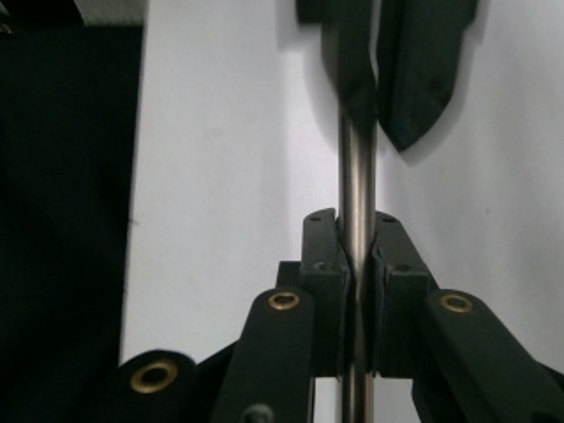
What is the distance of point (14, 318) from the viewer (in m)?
0.21

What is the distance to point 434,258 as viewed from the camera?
133 millimetres

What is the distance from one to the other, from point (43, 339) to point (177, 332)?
0.407ft

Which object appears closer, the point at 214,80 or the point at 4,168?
the point at 214,80

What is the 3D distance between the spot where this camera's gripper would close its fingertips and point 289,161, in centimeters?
4.9

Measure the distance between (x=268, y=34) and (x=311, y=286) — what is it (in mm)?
135

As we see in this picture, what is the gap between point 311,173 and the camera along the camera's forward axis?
5.84 inches

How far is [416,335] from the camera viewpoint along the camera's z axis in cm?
7.2

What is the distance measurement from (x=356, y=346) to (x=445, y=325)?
2.7 cm

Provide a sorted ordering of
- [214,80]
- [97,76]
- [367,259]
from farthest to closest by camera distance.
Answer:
[97,76] → [214,80] → [367,259]

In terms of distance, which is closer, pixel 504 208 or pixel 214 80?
pixel 504 208

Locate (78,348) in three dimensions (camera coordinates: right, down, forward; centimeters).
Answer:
(-11.0, 7.4, 21.6)

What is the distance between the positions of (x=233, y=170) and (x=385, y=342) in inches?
3.77

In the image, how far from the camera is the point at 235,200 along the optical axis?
0.487ft

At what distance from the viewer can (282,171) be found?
0.15m

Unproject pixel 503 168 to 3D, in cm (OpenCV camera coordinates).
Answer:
(8.5, -1.7, 14.1)

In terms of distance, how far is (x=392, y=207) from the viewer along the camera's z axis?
0.14 meters

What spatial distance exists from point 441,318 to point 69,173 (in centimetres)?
22.1

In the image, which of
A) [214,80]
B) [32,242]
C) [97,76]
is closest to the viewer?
[214,80]

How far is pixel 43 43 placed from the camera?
253 millimetres

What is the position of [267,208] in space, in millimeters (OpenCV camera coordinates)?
(-5, -1, 146)

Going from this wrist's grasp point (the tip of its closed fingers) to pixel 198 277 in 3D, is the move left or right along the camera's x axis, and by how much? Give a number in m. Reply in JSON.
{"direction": "left", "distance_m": 0.047}

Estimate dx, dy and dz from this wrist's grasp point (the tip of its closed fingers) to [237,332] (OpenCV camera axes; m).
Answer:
(-0.032, 0.035, 0.021)

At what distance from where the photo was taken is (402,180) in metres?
0.14

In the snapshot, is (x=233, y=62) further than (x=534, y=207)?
Yes

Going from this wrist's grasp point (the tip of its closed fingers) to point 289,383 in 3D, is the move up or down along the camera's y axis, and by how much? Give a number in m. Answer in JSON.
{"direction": "down", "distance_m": 0.017}

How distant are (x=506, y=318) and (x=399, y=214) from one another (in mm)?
51
